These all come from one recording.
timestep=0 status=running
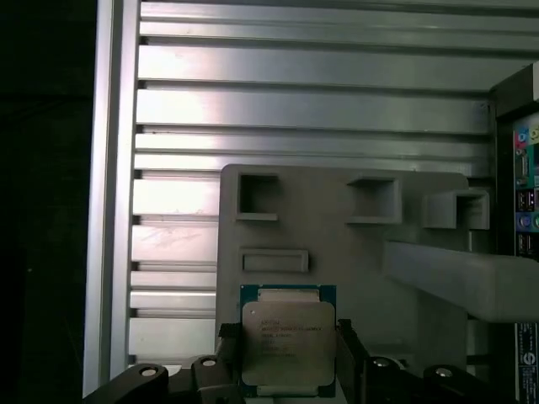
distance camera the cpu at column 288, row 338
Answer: 5.9in
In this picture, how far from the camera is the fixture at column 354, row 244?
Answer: 11.3in
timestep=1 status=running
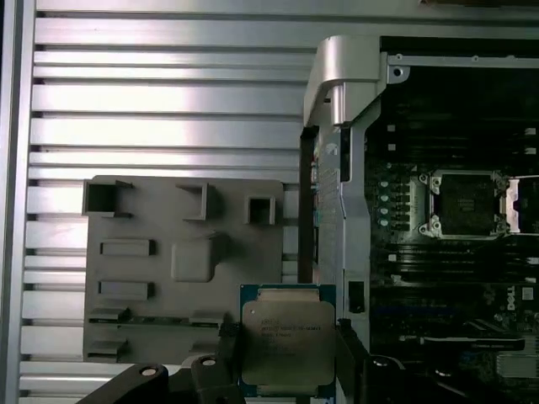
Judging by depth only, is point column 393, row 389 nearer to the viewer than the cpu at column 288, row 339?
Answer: yes
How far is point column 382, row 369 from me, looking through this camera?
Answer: 4.2in
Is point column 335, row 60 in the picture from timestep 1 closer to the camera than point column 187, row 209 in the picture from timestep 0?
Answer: yes
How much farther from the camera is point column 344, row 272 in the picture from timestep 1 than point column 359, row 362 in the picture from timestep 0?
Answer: 3.7in
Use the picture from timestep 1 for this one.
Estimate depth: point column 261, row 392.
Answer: 5.9in
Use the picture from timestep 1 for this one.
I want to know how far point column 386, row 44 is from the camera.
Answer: 8.4in
